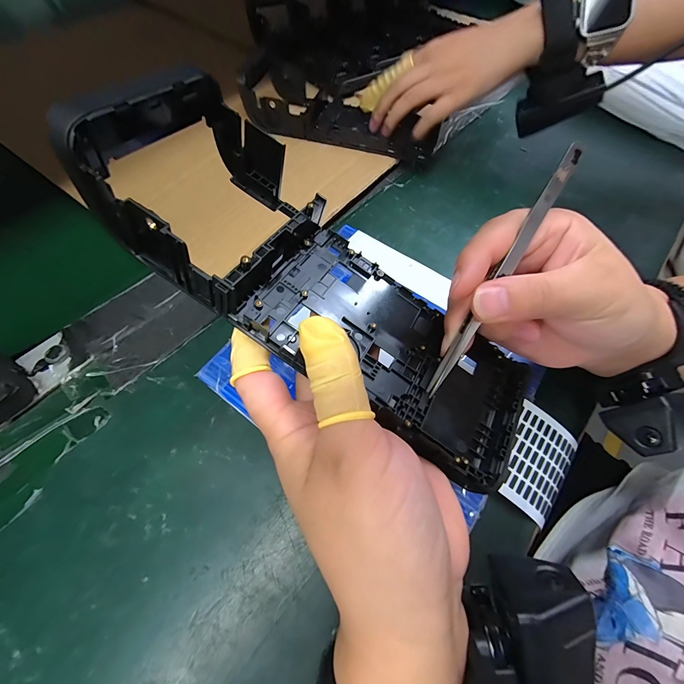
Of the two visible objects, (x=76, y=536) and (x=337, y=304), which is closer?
(x=337, y=304)

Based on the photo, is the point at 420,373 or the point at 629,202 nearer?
the point at 420,373

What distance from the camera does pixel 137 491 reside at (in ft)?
0.652

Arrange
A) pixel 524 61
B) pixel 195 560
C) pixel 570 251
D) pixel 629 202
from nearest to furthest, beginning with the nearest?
pixel 570 251 → pixel 195 560 → pixel 524 61 → pixel 629 202

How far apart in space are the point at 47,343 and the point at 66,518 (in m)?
0.128

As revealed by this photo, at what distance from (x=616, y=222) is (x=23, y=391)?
54.2cm

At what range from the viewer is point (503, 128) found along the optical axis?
15.68 inches

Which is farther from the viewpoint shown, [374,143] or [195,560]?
[374,143]

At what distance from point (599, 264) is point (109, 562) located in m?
0.297

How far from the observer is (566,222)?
0.477ft

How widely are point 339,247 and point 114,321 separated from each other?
7.80 inches

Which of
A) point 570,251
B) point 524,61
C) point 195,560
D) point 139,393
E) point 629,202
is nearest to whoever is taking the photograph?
point 570,251

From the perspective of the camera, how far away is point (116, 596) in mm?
175

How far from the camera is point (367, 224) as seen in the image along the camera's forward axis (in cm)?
31.0

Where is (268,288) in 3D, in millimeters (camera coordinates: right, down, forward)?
(-35, -25, 149)

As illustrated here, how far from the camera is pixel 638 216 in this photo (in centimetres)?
34.0

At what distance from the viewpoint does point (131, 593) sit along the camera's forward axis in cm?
17.6

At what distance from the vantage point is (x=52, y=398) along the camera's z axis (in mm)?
222

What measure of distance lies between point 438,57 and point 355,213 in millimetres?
158

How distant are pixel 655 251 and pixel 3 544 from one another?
0.568 metres

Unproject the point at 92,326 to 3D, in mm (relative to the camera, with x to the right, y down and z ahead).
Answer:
(-195, -12, 247)

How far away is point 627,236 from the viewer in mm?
327

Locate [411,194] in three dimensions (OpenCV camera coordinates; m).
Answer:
(0.073, -0.157, 0.335)
